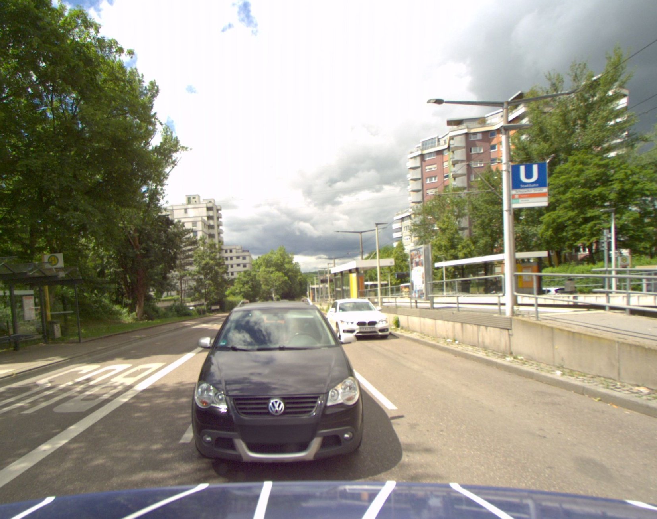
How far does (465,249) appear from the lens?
54.5 meters

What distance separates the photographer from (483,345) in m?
9.09

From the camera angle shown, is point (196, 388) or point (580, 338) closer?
point (196, 388)

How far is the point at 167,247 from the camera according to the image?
27602 millimetres

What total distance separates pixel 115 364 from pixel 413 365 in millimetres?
7833

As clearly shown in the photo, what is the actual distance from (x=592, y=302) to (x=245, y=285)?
193 ft

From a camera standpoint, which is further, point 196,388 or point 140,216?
point 140,216

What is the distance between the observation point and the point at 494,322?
28.2ft

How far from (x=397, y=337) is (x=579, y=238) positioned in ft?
134

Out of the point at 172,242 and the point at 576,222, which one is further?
the point at 576,222

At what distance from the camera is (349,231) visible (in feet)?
155

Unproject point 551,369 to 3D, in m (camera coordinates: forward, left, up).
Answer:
(7.02, -3.84, -1.98)

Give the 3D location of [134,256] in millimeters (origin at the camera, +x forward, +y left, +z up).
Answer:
(24435, 14115, 276)

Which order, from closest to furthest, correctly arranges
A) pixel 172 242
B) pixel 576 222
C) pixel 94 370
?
pixel 94 370
pixel 172 242
pixel 576 222

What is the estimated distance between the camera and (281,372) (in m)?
3.47

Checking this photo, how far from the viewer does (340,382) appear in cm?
342

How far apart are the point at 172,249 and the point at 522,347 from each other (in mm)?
25667

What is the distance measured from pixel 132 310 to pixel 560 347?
27554 millimetres

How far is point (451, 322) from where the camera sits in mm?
10619

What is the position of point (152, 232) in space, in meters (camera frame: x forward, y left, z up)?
(26.19, 13.57, 2.07)

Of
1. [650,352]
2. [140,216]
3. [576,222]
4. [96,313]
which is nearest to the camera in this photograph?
[650,352]

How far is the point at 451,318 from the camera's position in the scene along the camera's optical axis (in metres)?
10.7

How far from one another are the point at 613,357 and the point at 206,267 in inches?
1621
